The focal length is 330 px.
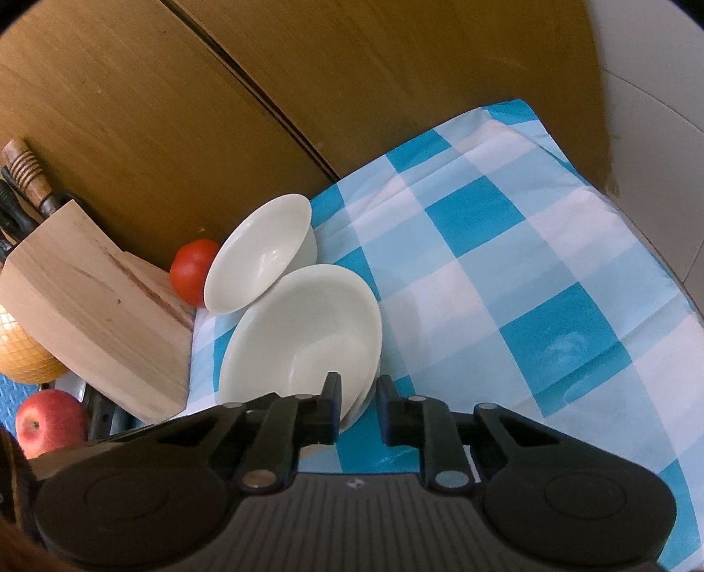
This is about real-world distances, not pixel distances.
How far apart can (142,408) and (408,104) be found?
39.0cm

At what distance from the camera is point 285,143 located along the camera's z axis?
0.278m

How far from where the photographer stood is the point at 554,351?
0.144m

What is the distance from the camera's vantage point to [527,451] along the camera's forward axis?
61 millimetres

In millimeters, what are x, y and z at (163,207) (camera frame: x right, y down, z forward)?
(-200, -103, 289)

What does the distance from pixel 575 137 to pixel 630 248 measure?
279 mm

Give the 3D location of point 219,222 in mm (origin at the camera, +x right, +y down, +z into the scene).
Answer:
(-146, -89, 324)

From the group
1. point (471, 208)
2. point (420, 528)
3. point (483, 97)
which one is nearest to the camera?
point (420, 528)

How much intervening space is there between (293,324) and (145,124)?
0.236 metres

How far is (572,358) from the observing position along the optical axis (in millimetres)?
137

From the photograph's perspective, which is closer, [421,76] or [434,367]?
[434,367]

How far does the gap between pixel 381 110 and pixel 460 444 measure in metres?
0.290

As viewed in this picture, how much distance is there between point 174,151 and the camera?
25.1 centimetres

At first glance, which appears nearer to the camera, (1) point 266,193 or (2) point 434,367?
(2) point 434,367

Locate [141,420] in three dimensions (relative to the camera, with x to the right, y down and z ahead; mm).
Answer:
(-227, 123, 278)

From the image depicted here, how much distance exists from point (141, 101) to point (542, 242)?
338mm

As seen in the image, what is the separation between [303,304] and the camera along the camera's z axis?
195mm

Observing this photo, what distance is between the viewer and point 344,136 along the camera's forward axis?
0.281 metres

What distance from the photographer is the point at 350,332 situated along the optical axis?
7.20 inches

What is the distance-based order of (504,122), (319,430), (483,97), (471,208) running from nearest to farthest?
(319,430), (471,208), (504,122), (483,97)

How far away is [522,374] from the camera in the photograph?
14.8cm

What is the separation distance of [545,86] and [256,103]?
0.997 ft

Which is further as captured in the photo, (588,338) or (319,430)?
(588,338)
